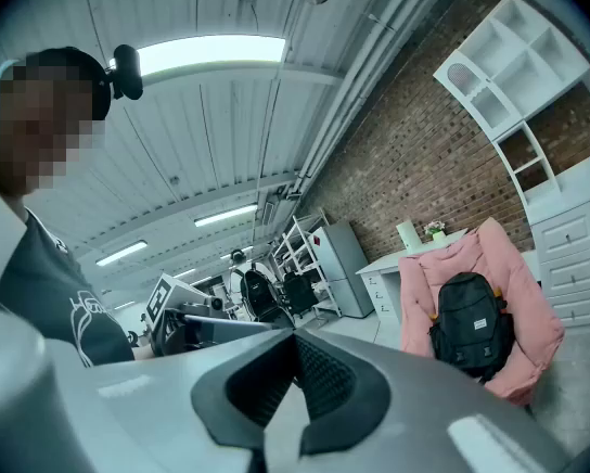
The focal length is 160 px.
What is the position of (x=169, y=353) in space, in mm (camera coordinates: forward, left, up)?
(123, 133, -121)

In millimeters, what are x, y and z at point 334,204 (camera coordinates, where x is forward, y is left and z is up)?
(2979, -730, 596)

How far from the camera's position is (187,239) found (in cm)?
392.4

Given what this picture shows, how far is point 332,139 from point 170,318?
2627 mm

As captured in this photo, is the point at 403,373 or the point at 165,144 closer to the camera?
the point at 403,373

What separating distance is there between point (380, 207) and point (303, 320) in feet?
9.332

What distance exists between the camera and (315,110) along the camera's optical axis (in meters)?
2.051

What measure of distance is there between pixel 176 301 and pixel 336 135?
2579 mm

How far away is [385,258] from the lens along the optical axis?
2.006m

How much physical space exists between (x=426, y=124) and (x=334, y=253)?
1.943 meters

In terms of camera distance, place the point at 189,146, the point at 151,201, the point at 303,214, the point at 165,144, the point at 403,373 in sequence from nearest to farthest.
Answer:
the point at 403,373 < the point at 165,144 < the point at 189,146 < the point at 151,201 < the point at 303,214

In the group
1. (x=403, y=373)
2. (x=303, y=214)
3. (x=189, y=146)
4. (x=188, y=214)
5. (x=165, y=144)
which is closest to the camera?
(x=403, y=373)

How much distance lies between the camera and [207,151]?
1972 mm

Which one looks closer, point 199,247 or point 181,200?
point 181,200

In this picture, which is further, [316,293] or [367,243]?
[316,293]

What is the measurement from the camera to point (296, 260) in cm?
374.0

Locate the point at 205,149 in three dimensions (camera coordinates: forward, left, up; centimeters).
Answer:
(192.2, 119.0, 119.1)

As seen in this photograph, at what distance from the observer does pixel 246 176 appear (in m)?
2.877

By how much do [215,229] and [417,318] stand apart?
15.023ft

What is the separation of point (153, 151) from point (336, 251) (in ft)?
9.167

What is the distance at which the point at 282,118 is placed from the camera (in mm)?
2006

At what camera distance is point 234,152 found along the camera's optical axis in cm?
222.1

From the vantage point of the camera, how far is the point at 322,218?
3371mm
